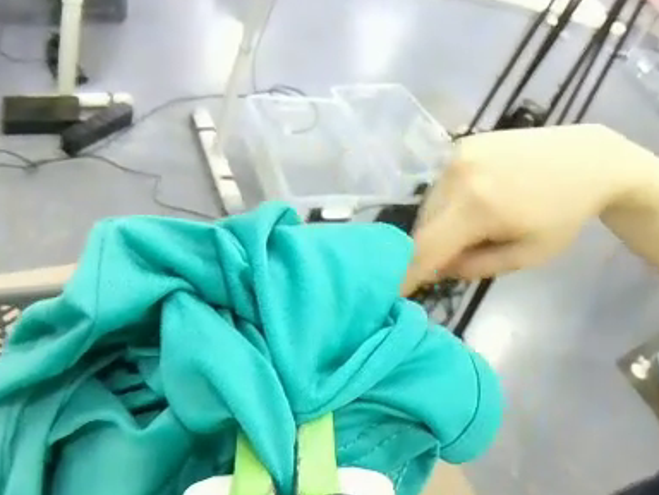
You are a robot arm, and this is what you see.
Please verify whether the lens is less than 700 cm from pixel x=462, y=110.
yes

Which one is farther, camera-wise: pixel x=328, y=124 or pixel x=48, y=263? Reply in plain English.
As for pixel x=328, y=124 and pixel x=48, y=263, the farther away is pixel x=328, y=124.

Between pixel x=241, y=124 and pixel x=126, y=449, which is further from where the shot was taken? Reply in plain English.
Between pixel x=126, y=449 and pixel x=241, y=124, the greater distance from the camera belongs to pixel x=241, y=124.

